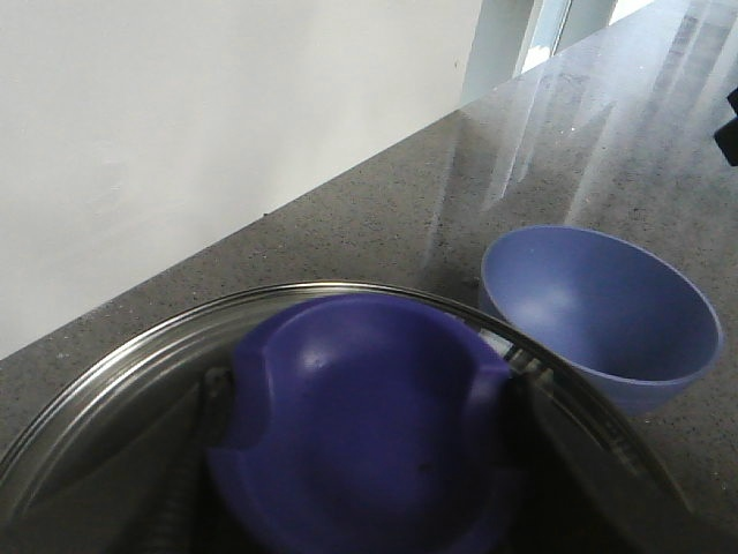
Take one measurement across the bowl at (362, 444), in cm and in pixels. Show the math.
True size ≈ 5.0 cm
Opposite edges: (230, 424), (495, 424)
Apparent size = 495 − 230 = 265 px
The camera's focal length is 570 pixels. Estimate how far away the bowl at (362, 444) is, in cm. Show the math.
Depth = focal length × true size ÷ apparent size = 570 × 5.0 ÷ 265 = 10.8 cm
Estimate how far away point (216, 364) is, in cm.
18.3
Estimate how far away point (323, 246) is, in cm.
46.0
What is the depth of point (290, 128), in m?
0.471
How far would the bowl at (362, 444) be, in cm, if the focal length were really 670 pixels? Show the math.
Depth = focal length × true size ÷ apparent size = 670 × 5.0 ÷ 265 = 12.6 cm
